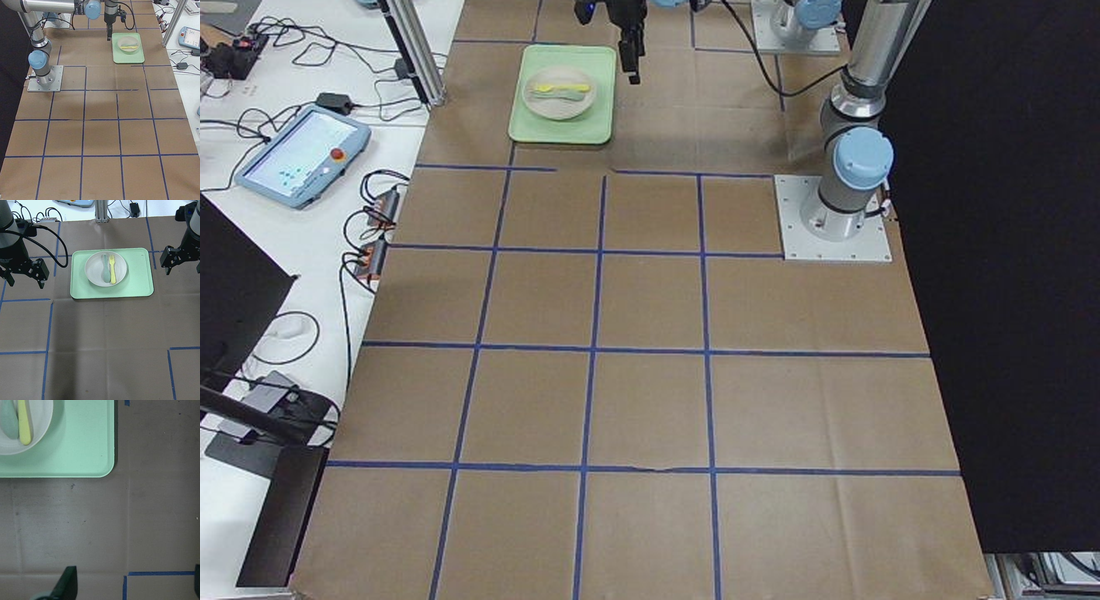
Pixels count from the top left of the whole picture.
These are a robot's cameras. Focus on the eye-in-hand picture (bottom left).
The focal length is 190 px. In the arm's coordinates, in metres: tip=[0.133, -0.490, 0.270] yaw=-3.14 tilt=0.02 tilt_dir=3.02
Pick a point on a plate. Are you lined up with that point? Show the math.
Plate: pixel (38, 431)
Where the gripper would land: (124, 512)
Offset right in the image ≈ -0.172 m
Offset up in the image ≈ 0.175 m
Image right, in the arm's axes = (cos(yaw), sin(yaw)) = (cos(-3.14), sin(-3.14)) = (-1.000, -0.002)
Image up, in the arm's axes = (-sin(yaw), cos(yaw)) = (0.002, -1.000)
Move = offset right × image right + offset up × image up = -0.172 × (-1.000, -0.002) + 0.175 × (0.002, -1.000) = (0.172, -0.175) m
New position = tip + move = (0.133, -0.490) + (0.172, -0.175) = (0.305, -0.665) m
Length of the move = √(0.172² + (-0.175)²) = 0.245 m
Lined up (within 0.02 m)? 0.245 ≥ 0.02, so no
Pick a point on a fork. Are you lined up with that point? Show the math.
Fork: pixel (23, 423)
Where the gripper would land: (124, 512)
Offset right in the image ≈ -0.196 m
Offset up in the image ≈ 0.187 m
Image right, in the arm's axes = (cos(yaw), sin(yaw)) = (cos(-3.14), sin(-3.14)) = (-1.000, -0.002)
Image up, in the arm's axes = (-sin(yaw), cos(yaw)) = (0.002, -1.000)
Move = offset right × image right + offset up × image up = -0.196 × (-1.000, -0.002) + 0.187 × (0.002, -1.000) = (0.196, -0.187) m
New position = tip + move = (0.133, -0.490) + (0.196, -0.187) = (0.329, -0.677) m
Length of the move = √(0.196² + (-0.187)²) = 0.271 m
Lined up (within 0.02 m)? 0.271 ≥ 0.02, so no
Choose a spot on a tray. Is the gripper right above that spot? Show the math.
Tray: pixel (69, 458)
Where the gripper would land: (124, 512)
Offset right in the image ≈ -0.112 m
Offset up in the image ≈ 0.120 m
Image right, in the arm's axes = (cos(yaw), sin(yaw)) = (cos(-3.14), sin(-3.14)) = (-1.000, -0.002)
Image up, in the arm's axes = (-sin(yaw), cos(yaw)) = (0.002, -1.000)
Move = offset right × image right + offset up × image up = -0.112 × (-1.000, -0.002) + 0.120 × (0.002, -1.000) = (0.112, -0.120) m
New position = tip + move = (0.133, -0.490) + (0.112, -0.120) = (0.245, -0.610) m
Length of the move = √(0.112² + (-0.120)²) = 0.164 m
Lined up (within 0.02 m)? 0.164 ≥ 0.02, so no
